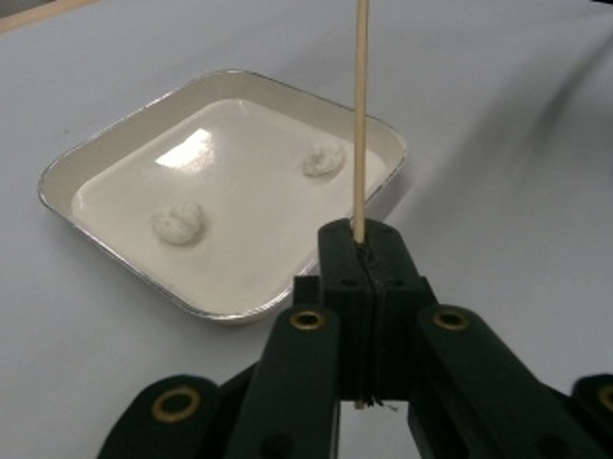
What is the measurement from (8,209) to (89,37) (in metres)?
0.208

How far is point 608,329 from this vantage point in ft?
0.558

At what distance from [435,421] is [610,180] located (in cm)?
23.0

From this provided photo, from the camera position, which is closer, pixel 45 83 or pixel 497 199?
pixel 497 199

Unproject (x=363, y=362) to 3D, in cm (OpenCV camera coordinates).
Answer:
(1.1, 2.6, 8.1)

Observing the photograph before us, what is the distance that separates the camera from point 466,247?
200 mm

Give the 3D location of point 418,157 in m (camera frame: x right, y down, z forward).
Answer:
(0.067, -0.043, 0.246)

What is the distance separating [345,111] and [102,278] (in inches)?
6.27

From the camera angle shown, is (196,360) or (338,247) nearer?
(338,247)

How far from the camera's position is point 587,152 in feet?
0.810

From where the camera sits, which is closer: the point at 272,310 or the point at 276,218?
the point at 272,310

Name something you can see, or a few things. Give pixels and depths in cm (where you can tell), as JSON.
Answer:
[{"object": "tray", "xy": [79, 163], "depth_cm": 22.6}, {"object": "wooden skewer", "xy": [361, 115]}]

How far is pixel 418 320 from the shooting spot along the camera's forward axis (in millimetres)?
71

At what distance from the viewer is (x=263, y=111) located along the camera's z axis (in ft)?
0.904

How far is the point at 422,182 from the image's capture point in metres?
0.232

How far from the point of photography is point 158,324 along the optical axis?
0.176 meters

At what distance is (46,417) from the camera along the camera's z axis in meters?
0.151

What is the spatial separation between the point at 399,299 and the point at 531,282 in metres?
0.139
